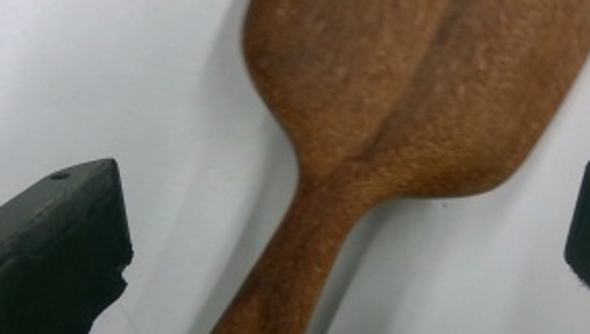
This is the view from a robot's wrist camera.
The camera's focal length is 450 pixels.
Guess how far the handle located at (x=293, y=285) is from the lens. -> Close to 10.9 centimetres.
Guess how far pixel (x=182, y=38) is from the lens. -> Close to 14.2 centimetres.
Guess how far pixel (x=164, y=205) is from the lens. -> Close to 13.7 centimetres.
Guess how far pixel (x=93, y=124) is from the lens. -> Close to 13.9 centimetres.
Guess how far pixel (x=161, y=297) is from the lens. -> Close to 13.5 centimetres.
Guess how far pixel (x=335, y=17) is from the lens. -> Close to 10.5 centimetres.
